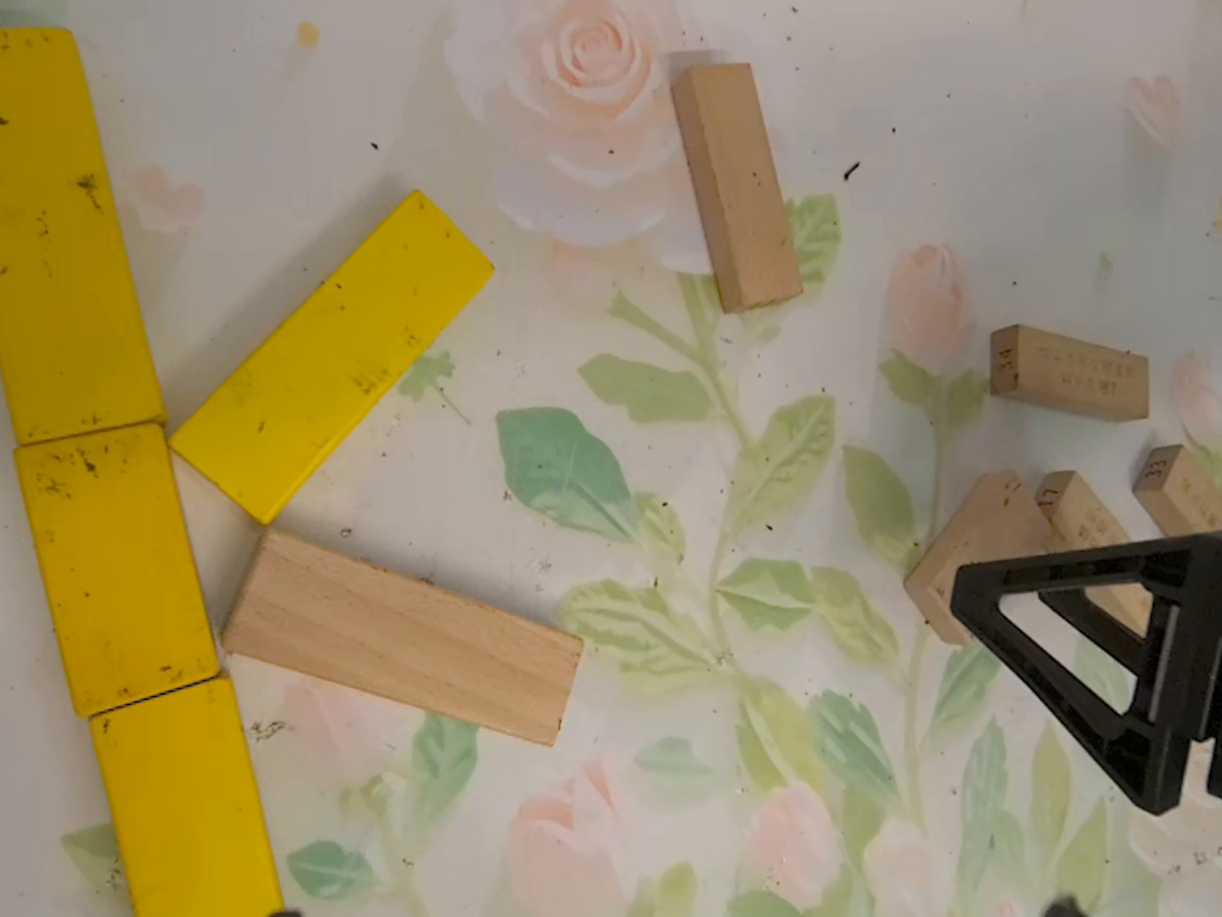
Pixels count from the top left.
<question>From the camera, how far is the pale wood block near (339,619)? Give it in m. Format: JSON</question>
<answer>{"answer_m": 0.224}</answer>
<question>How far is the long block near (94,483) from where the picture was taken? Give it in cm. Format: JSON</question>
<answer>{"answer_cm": 20.3}</answer>
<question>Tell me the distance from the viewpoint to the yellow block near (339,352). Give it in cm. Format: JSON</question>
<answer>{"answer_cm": 23.0}</answer>
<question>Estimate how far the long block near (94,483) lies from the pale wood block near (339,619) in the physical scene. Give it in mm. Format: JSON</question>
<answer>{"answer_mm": 62}</answer>
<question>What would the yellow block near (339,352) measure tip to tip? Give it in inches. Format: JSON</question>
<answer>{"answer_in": 3.5}</answer>
